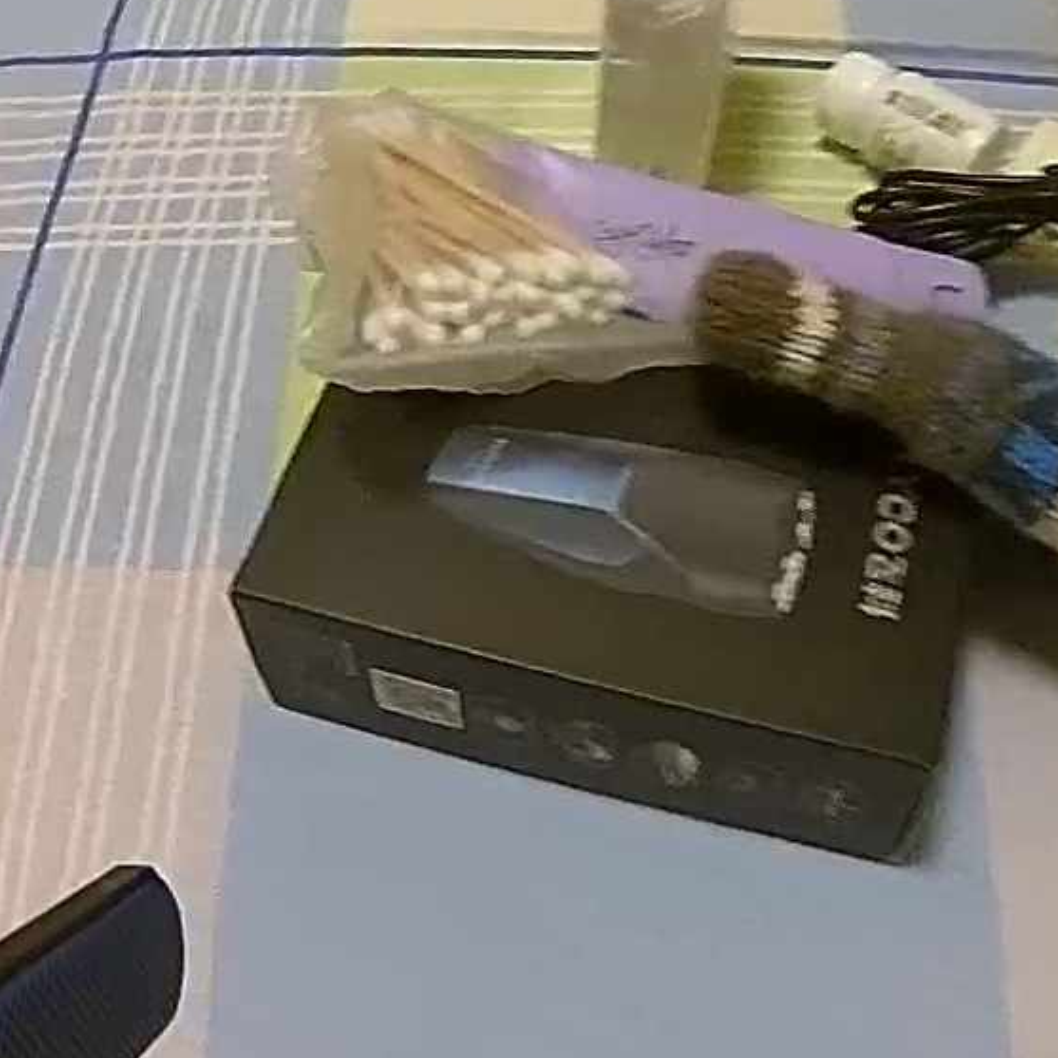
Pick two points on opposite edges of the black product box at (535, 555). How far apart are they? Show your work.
Actual size ≈ 12.5 cm
Edge pixels: (275, 491), (960, 662)
Size in the image = sqrt((960 - 275)^2 + (662 - 491)^2) = 706 px
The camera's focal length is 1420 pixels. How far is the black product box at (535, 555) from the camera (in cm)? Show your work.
Distance from the camera = focal length * actual size / size in the image = 1420 * 12.5 / 706 = 25.1 cm
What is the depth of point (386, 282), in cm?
25.4
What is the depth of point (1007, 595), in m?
0.30
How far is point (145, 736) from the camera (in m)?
0.27
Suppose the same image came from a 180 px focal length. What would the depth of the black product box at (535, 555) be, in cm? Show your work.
Distance from the camera = focal length * actual size / size in the image = 180 * 12.5 / 706 = 3.2 cm
